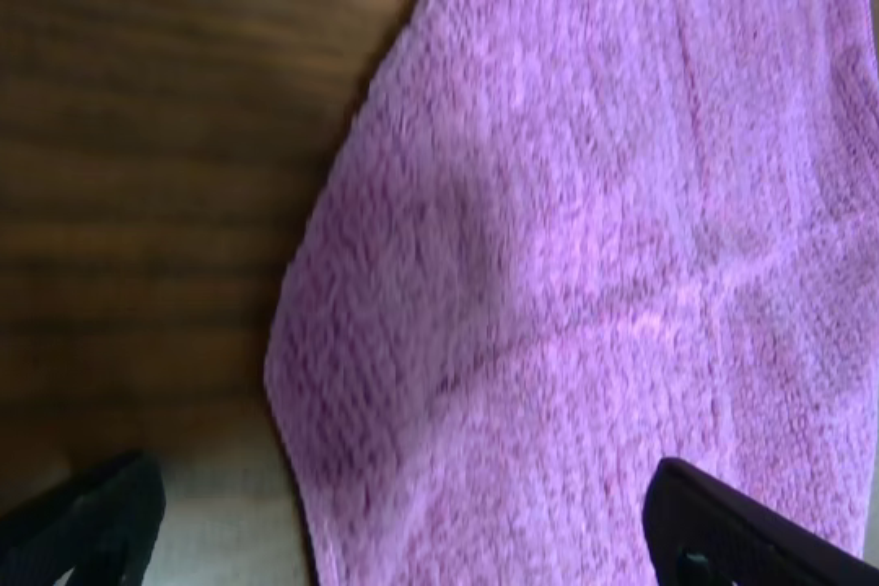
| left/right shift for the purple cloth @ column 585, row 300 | 6 cm to the right. |
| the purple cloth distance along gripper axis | 7 cm. |
